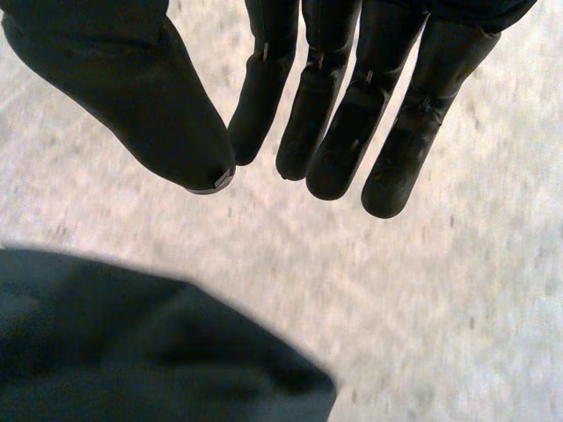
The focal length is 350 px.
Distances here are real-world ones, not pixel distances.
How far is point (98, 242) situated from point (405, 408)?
46.3 centimetres

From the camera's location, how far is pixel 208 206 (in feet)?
1.567

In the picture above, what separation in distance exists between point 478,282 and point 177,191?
42.2 centimetres

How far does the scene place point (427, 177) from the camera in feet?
1.547

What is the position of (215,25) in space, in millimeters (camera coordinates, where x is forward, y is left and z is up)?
(511, 93, 271)

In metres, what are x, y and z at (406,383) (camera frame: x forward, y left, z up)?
(0.440, -0.164, -0.225)

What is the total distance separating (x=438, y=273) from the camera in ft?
1.494

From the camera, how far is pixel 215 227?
1.554 feet

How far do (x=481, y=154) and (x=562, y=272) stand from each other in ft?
0.605

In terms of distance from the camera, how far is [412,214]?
466 mm

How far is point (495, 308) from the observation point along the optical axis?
0.447 m

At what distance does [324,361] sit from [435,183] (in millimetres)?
281

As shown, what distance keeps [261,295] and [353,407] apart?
0.599 feet

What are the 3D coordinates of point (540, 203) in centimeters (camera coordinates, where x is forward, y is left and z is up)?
(46.1, -35.2, 0.6)

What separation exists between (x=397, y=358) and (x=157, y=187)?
0.394m

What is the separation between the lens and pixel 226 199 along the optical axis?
1.568 feet

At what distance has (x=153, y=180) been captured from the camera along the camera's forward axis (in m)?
0.485

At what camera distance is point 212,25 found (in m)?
0.511
